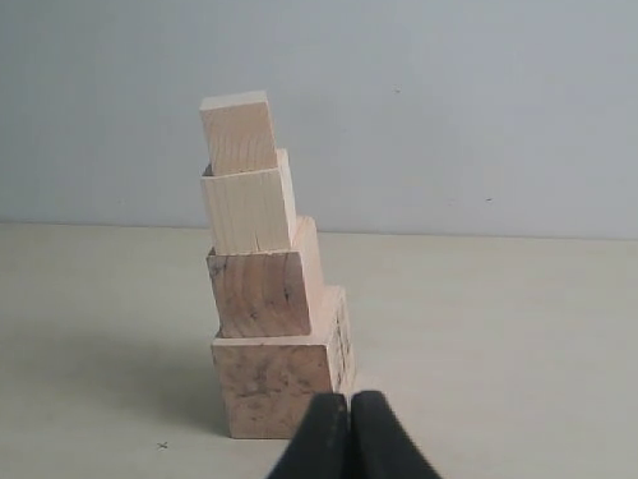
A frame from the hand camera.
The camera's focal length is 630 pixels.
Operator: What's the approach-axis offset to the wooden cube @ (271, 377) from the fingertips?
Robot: 259 mm forward.
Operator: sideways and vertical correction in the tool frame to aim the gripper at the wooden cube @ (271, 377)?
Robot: It's 43 mm to the left and 138 mm down in the gripper's frame.
